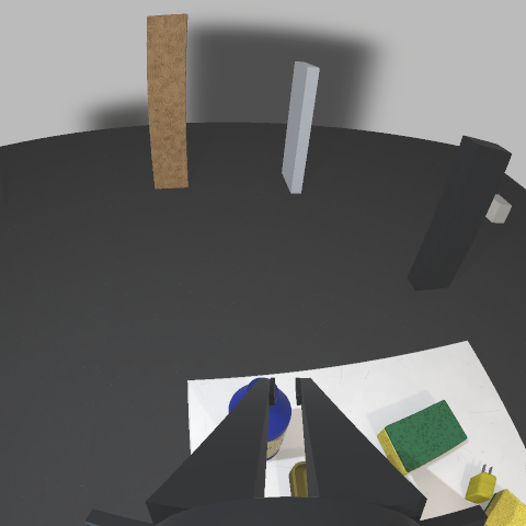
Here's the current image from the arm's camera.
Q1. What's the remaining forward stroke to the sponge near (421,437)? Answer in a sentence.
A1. Looking down the gripper's axis, the fingertips are behind the sponge near (421,437) by 18.5 centimetres.

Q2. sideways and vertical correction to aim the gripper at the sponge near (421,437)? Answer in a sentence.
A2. For the TCP to aim directly at the sponge near (421,437), the required in-plane correction is 18.6 centimetres right and 19.0 centimetres down.

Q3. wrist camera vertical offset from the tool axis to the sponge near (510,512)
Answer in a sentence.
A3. Relative to where the jaws point in the wrist view, the sponge near (510,512) is 29.1 centimetres down.

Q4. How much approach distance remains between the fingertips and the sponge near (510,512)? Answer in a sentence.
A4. Looking down the gripper's axis, the fingertips are behind the sponge near (510,512) by 8.3 centimetres.

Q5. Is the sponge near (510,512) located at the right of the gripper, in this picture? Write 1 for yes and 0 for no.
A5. 1

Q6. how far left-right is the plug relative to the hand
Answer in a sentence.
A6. The TCP must translate sideways to align with the plug, by 26.7 centimetres right.

